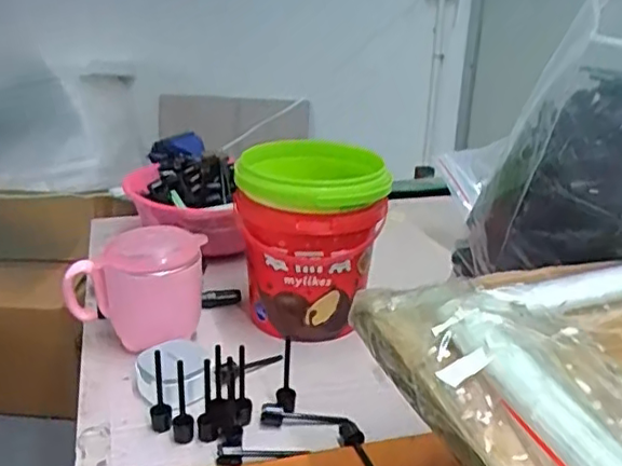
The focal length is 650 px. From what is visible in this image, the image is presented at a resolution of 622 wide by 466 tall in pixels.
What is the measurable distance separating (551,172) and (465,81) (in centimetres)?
139.7

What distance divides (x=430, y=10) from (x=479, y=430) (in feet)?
5.158

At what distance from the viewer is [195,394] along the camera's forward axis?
490mm

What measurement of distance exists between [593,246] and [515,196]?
61mm

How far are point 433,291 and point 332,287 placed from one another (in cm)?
18.7

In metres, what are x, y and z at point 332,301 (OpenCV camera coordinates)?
(0.018, 0.059, 0.560)

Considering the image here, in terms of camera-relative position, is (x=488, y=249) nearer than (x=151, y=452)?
No

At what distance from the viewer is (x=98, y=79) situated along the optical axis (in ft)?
4.214

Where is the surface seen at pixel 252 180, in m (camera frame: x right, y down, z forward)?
(-0.049, -0.043, 0.538)

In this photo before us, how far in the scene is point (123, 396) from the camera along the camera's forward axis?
0.499m

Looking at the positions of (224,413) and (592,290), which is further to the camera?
(224,413)

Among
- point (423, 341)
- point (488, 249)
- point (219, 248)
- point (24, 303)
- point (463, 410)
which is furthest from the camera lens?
point (24, 303)

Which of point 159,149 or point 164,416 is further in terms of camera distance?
point 159,149

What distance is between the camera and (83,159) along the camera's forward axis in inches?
58.72

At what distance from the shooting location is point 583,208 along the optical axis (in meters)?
0.432

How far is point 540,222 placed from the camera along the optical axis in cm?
45.1

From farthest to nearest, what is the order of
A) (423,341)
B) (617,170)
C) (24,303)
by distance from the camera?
1. (24,303)
2. (617,170)
3. (423,341)

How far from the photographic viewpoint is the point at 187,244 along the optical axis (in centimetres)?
53.2

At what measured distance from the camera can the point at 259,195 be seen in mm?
531

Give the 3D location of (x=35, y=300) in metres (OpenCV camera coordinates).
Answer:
(-0.596, 0.146, 1.400)

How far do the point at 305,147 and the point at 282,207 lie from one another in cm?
10.5

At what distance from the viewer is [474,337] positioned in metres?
0.310

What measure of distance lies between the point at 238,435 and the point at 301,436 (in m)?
0.047
